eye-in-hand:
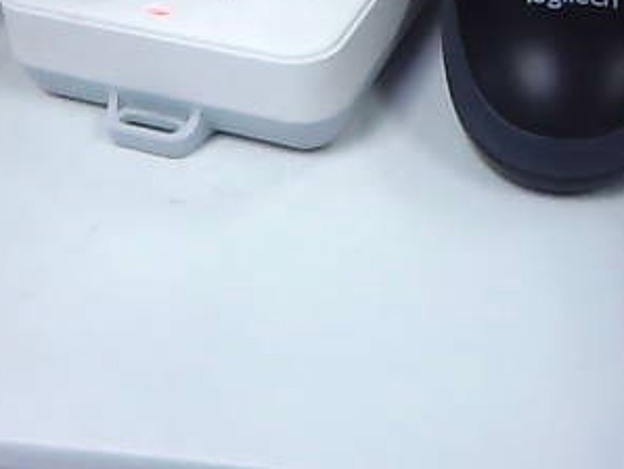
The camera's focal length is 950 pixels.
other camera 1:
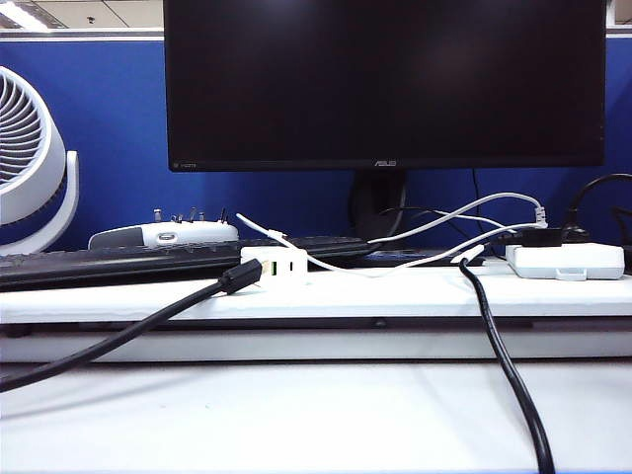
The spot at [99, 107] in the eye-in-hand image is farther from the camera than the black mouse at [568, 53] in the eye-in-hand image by 4.1 cm.
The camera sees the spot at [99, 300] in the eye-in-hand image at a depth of 19.0 cm.
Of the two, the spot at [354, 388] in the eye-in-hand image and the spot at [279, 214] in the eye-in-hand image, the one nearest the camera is the spot at [354, 388] in the eye-in-hand image.
